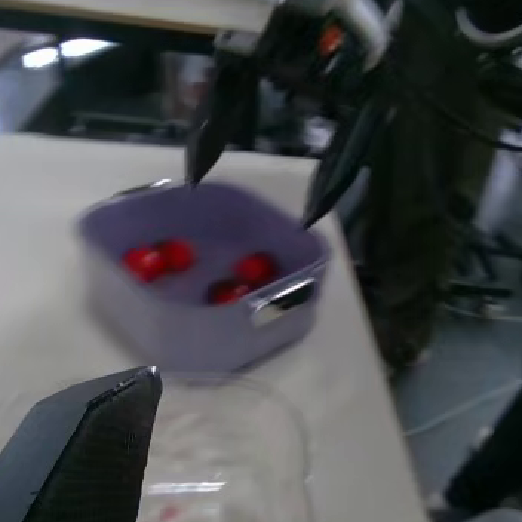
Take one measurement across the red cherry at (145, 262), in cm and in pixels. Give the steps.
Physical size ≈ 2.9 cm
Endpoints: (132, 249), (159, 276)
Size in pixels = √((159 - 132)² + (276 - 249)²) = 38 px
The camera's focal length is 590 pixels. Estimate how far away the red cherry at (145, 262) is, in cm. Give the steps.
Distance = focal length · physical size / size in pixels = 590 · 2.9 / 38 = 45.0 cm
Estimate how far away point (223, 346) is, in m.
0.376
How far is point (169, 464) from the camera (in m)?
0.342
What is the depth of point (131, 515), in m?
0.085
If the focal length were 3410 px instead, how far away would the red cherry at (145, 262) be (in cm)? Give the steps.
Distance = focal length · physical size / size in pixels = 3410 · 2.9 / 38 = 260.2 cm
